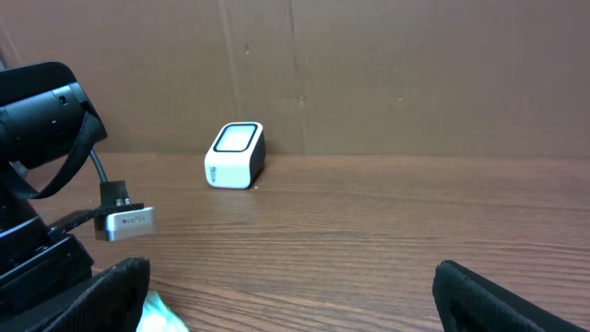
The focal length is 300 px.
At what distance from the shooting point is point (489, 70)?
493 millimetres

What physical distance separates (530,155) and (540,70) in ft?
0.49

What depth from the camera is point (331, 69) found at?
0.56 m

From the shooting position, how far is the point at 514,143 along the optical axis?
52.9 centimetres

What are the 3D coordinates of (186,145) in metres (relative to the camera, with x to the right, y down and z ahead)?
(-0.260, -0.048, 0.737)

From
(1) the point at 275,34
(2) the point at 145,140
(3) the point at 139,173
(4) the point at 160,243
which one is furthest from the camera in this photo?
(2) the point at 145,140

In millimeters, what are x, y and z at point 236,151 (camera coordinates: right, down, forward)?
(-100, -23, 535)

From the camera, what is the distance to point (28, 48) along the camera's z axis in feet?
2.46

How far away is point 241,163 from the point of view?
0.52 meters

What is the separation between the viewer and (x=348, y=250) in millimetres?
368

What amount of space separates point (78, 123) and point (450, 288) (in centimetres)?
25.4

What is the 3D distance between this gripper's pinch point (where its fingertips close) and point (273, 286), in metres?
0.26

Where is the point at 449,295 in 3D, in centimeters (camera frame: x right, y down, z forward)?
(4.5, 3.8, 8.6)

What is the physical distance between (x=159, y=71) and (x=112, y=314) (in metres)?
0.69

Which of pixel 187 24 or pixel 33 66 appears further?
pixel 187 24

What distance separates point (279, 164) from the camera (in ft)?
2.04

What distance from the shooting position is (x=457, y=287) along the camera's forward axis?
0.268 ft

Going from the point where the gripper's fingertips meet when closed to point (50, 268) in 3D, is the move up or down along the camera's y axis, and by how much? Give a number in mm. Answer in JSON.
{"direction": "down", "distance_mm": 36}

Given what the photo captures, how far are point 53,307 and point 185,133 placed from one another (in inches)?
27.56

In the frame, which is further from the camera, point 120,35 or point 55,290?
point 120,35

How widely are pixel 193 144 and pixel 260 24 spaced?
327mm

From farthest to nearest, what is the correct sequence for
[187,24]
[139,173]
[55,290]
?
[139,173], [187,24], [55,290]

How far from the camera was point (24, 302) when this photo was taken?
190 mm

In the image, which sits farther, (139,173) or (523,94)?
(139,173)

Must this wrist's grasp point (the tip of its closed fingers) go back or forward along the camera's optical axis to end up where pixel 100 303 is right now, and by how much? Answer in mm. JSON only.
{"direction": "back", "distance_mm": 21}

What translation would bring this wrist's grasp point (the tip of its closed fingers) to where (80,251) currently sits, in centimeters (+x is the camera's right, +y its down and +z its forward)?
(-15.4, 2.8, 12.1)

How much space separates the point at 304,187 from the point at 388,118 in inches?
8.42
